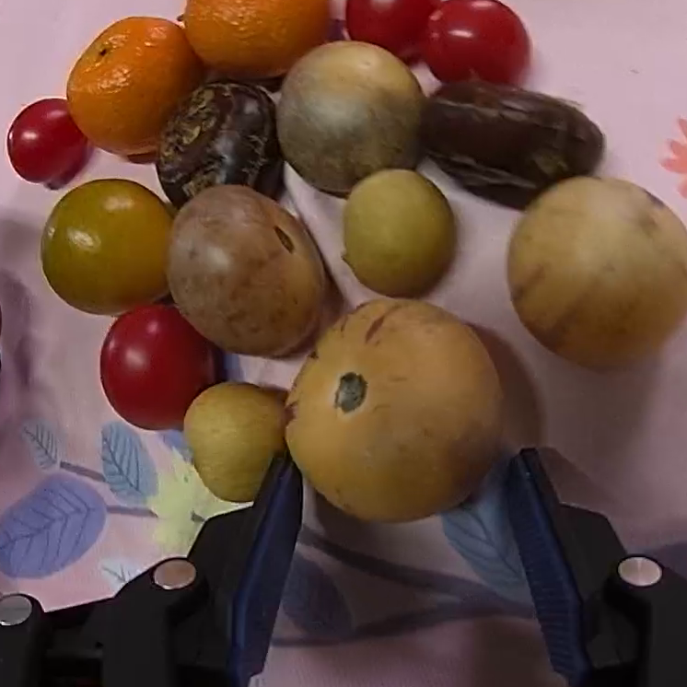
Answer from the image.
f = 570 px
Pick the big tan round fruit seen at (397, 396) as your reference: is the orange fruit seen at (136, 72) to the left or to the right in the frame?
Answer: left
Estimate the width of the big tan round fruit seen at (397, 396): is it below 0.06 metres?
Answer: yes
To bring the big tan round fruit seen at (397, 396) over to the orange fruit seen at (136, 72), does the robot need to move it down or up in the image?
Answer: up
